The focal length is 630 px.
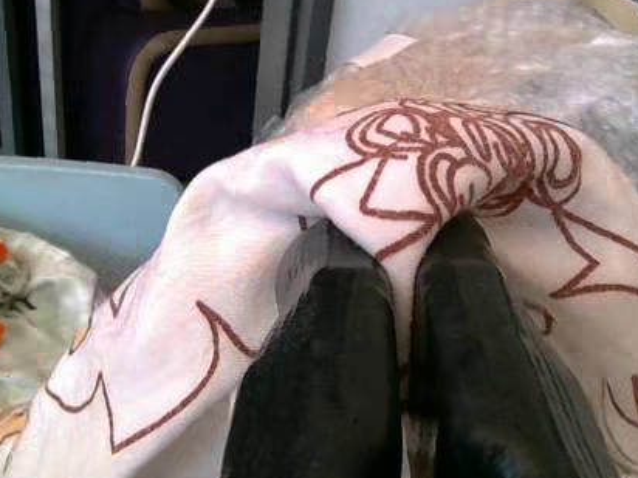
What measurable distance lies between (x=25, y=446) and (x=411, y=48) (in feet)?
0.811

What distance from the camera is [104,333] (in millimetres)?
117

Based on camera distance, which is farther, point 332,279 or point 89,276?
point 89,276

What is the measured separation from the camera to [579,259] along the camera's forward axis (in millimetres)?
100

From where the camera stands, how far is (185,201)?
10.8 centimetres

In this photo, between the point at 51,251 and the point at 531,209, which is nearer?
the point at 531,209

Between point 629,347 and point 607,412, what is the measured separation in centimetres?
1.1

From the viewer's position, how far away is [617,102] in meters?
0.255

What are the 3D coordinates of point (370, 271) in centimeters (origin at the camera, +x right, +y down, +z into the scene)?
(0.6, 0.4, 7.3)

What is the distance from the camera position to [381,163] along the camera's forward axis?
0.084m

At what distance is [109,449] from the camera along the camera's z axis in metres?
0.108

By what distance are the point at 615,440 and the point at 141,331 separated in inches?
3.13

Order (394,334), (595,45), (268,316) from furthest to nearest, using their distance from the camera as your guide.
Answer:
1. (595,45)
2. (268,316)
3. (394,334)

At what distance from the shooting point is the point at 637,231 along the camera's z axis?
10.3 centimetres

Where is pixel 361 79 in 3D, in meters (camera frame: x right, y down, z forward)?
(0.020, -0.076, 0.295)

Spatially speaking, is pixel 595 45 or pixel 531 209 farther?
pixel 595 45

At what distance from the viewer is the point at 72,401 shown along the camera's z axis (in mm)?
119

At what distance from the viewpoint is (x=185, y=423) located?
100 millimetres

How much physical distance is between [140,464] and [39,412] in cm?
3.8

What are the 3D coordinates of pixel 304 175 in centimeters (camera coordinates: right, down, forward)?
(-0.2, -0.9, 8.9)

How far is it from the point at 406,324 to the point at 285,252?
0.027m

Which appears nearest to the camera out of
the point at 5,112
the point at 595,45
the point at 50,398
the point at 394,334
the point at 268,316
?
the point at 394,334

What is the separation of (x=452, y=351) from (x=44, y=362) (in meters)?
0.493
